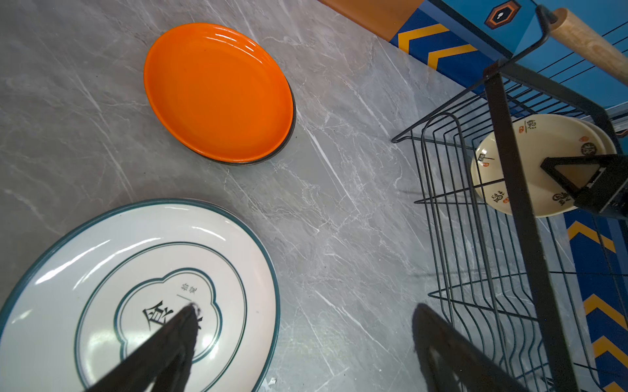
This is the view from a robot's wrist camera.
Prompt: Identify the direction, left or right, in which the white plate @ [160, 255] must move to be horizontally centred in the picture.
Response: right

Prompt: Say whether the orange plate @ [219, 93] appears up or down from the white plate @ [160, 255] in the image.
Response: up

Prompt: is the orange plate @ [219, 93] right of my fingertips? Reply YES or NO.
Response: NO

